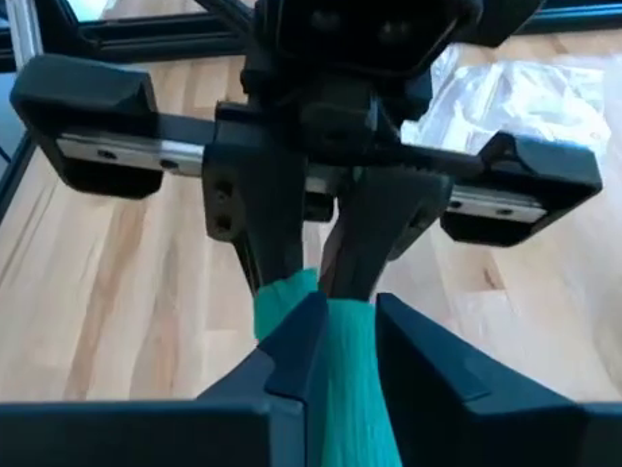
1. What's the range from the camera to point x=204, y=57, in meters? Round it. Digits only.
0.51
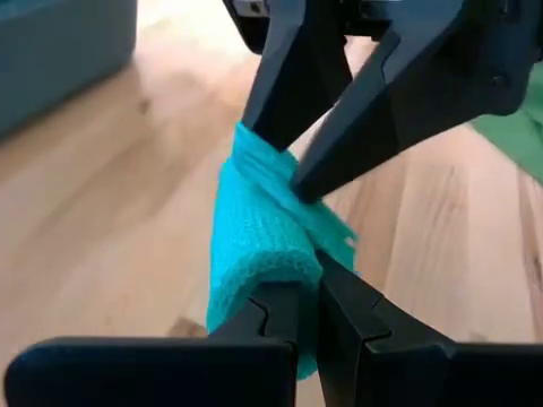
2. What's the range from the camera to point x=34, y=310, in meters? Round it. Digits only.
0.16
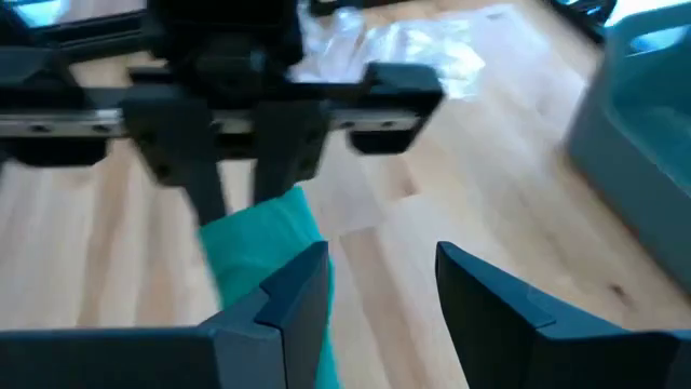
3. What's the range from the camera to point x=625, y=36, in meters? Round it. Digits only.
0.30
